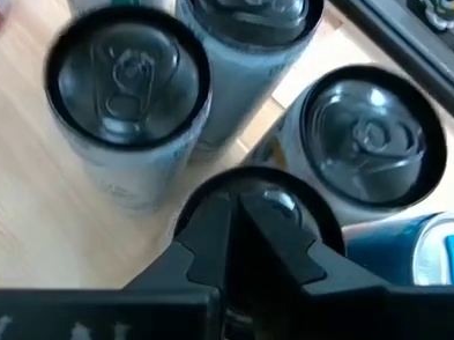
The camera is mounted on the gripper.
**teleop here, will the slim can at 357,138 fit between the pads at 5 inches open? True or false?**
True.

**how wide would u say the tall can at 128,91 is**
5.6 centimeters.

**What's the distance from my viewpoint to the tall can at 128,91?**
12.2 centimeters.

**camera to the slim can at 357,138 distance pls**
13.0 centimeters.

